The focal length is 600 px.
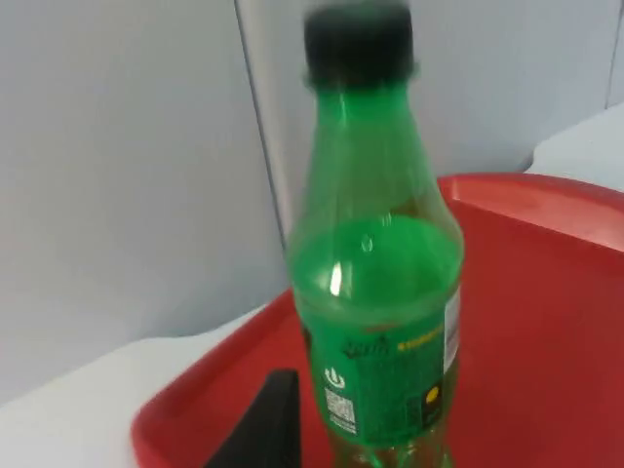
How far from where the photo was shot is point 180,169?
0.39m

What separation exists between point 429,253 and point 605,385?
0.737 ft

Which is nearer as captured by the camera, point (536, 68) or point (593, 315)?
point (593, 315)

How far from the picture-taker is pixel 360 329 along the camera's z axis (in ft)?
0.64

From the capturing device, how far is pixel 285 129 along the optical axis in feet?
1.37

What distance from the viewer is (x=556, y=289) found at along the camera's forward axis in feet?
1.39

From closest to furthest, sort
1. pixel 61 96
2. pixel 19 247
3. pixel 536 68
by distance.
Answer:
pixel 61 96
pixel 19 247
pixel 536 68

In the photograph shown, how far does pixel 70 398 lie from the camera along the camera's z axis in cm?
40.1

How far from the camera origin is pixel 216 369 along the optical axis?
0.39m

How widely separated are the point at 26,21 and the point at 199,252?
186mm

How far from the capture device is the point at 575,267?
1.443 feet

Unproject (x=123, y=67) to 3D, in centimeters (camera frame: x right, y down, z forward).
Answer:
(-10.7, -9.9, 33.6)

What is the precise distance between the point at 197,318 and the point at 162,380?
2.71 inches

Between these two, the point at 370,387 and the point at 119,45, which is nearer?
the point at 370,387

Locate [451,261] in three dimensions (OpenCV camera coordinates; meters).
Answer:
(0.045, 0.006, 0.197)

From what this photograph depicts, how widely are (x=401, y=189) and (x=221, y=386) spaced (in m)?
0.24

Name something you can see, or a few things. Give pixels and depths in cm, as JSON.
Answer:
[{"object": "bottle", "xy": [376, 293], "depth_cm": 18.9}, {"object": "tray", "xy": [545, 323], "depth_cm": 39.9}]

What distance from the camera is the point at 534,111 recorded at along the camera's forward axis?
0.57m
